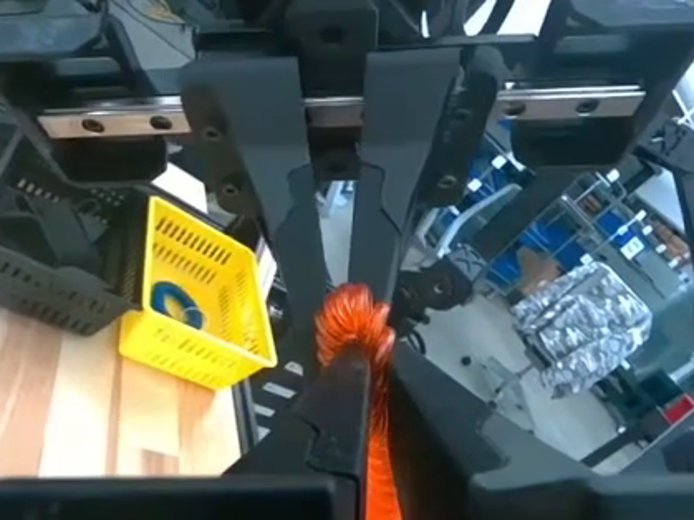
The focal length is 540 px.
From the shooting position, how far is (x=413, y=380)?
8.6cm

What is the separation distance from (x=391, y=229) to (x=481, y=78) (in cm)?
4.9

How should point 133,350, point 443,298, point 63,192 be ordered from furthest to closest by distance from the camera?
1. point 443,298
2. point 63,192
3. point 133,350

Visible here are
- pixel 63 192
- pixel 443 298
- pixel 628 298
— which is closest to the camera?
pixel 63 192

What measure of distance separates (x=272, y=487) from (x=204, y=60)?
0.399 ft

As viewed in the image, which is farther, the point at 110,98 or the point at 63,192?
the point at 63,192

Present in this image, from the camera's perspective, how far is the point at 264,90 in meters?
0.13

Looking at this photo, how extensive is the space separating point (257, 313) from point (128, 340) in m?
0.12

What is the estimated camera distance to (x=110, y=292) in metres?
0.33

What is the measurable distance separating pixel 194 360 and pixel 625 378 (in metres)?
4.03

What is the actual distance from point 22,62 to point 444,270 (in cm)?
55.4

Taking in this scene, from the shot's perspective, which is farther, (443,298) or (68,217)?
(443,298)

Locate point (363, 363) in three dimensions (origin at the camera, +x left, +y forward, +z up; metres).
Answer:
(-0.003, 0.094, -0.018)

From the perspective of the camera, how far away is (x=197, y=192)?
0.63 meters

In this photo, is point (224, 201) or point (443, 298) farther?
point (443, 298)

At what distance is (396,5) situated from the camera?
0.474ft

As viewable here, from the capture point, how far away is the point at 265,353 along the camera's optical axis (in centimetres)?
41.6

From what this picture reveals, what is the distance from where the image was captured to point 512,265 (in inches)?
202.81

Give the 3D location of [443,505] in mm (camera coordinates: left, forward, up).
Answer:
(-12, 67, -31)

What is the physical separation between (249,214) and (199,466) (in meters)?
0.26

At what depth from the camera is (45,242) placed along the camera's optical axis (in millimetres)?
362

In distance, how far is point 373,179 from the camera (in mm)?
133

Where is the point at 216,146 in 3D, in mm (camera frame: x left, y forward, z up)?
(35, 143, 30)
